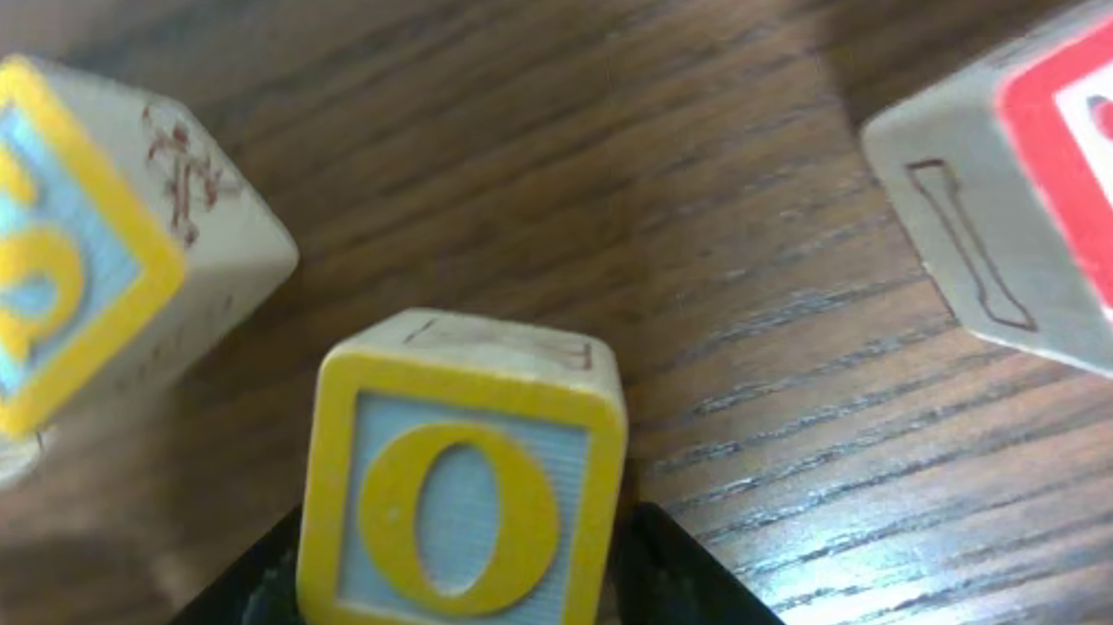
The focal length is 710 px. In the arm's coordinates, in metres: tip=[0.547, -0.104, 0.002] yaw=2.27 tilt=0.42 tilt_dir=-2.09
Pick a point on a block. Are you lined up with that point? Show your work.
Block: pixel (467, 452)
Going straight down, the gripper lands at: (463, 544)
Error right in the image ≈ 0.005 m
Error up in the image ≈ 0.020 m
Image right, in the arm's axes = (cos(yaw), sin(yaw)) = (cos(2.27), sin(2.27)) = (-0.644, 0.765)
Image up, in the arm's axes = (-sin(yaw), cos(yaw)) = (-0.765, -0.644)
Move = error right × image right + error up × image up = 0.005 × (-0.644, 0.765) + 0.020 × (-0.765, -0.644) = (-0.019, -0.009) m
Goal = tip + move = (0.547, -0.104) + (-0.019, -0.009) = (0.528, -0.113) m
Distance to move = √((-0.019)² + (-0.009)²) = 0.021 m
Lined up (within 0.02 m)? 0.021 ≥ 0.02, so no
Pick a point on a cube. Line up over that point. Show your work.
Cube: pixel (1017, 152)
Going straight down, the gripper lands at: (463, 544)
Error right in the image ≈ 0.051 m
Error up in the image ≈ 0.048 m
Image right, in the arm's axes = (cos(yaw), sin(yaw)) = (cos(2.27), sin(2.27)) = (-0.644, 0.765)
Image up, in the arm's axes = (-sin(yaw), cos(yaw)) = (-0.765, -0.644)
Move = error right × image right + error up × image up = 0.051 × (-0.644, 0.765) + 0.048 × (-0.765, -0.644) = (-0.070, 0.008) m
Goal = tip + move = (0.547, -0.104) + (-0.070, 0.008) = (0.477, -0.096) m
Distance to move = √((-0.070)² + 0.008²) = 0.070 m
Already lined up (within 0.02 m)? 0.070 ≥ 0.02, so no
